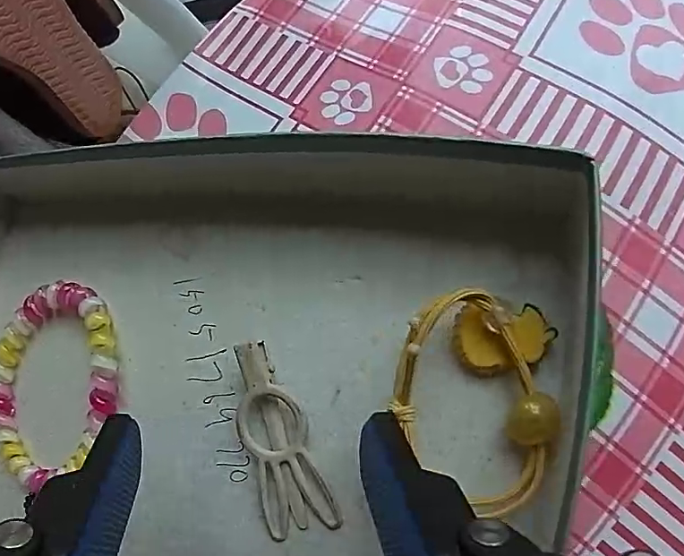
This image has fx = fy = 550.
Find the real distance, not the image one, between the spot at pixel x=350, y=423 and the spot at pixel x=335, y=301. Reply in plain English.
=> The distance is about 3.4 cm.
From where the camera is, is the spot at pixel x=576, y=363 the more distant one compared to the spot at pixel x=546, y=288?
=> No.
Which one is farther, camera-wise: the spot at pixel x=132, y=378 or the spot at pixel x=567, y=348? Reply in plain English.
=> The spot at pixel x=132, y=378 is the farther one.
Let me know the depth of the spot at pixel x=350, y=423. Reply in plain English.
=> The depth is 14.4 cm.
